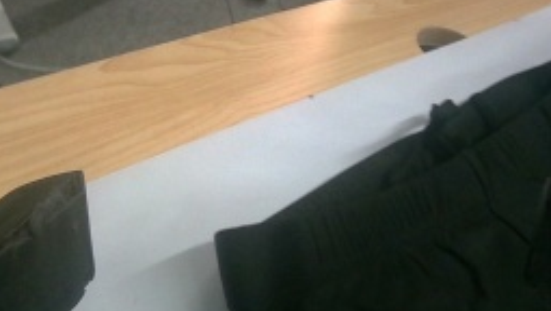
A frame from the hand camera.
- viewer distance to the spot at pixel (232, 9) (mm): 1433
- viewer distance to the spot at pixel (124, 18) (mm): 1321
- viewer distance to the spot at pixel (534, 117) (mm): 252
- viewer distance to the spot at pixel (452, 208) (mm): 210
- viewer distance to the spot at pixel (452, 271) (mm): 192
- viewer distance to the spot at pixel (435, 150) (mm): 230
